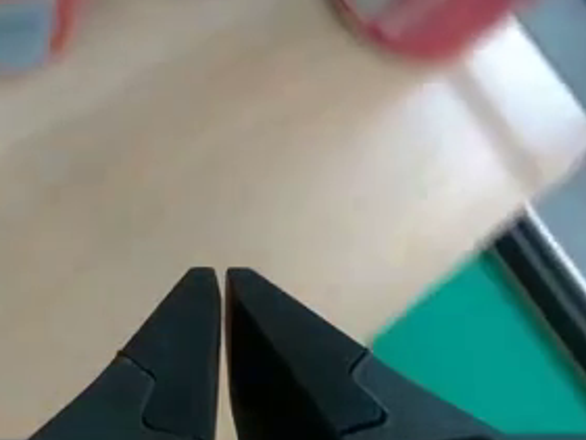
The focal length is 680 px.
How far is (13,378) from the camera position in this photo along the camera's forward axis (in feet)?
0.570

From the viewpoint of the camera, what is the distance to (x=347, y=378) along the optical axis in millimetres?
71

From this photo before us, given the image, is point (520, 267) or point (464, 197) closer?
point (464, 197)

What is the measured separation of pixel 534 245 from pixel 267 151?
10.18 inches

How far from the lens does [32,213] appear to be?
18.5cm

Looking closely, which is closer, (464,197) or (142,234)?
(142,234)

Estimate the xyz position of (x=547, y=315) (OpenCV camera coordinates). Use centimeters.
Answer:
(14.7, 5.6, 43.6)

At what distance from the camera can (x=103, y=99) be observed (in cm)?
20.2

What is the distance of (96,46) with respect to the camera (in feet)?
0.672

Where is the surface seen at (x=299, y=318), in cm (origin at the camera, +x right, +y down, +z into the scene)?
(0.0, 1.2, 8.7)

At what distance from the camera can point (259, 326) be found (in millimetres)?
84

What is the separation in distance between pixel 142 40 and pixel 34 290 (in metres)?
0.087

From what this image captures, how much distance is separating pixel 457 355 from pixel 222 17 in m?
0.258

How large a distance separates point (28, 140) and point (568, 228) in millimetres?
1558

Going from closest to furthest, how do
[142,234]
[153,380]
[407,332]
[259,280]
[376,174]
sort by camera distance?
1. [153,380]
2. [259,280]
3. [142,234]
4. [376,174]
5. [407,332]

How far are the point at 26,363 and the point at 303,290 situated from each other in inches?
3.39

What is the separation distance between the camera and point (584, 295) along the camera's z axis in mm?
436

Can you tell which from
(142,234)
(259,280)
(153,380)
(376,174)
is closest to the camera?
(153,380)

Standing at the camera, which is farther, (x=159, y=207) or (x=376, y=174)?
(x=376, y=174)

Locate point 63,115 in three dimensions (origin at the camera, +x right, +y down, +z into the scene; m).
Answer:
(-0.069, -0.032, 0.195)

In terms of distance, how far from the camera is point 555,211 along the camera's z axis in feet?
5.236

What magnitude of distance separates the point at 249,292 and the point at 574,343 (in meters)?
0.384

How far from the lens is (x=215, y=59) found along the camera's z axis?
22.1 centimetres
